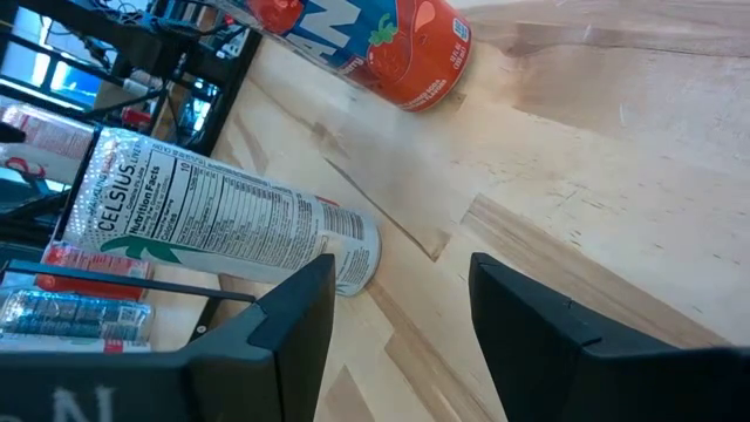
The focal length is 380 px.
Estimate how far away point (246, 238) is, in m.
0.19
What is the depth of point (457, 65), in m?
0.22
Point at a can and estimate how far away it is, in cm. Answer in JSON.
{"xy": [165, 206], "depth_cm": 16.4}
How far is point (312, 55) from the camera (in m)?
0.20
